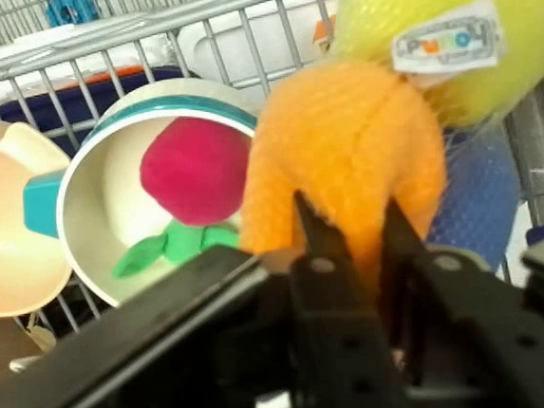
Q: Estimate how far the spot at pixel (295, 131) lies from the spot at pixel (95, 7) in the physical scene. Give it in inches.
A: 39
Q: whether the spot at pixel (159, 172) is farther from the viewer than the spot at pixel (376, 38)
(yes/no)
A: Yes
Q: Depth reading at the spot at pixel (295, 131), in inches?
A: 6
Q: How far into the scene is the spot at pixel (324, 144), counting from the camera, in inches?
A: 6
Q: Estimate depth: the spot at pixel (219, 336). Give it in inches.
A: 5
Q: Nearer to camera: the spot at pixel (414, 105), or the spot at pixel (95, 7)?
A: spot at pixel (414, 105)
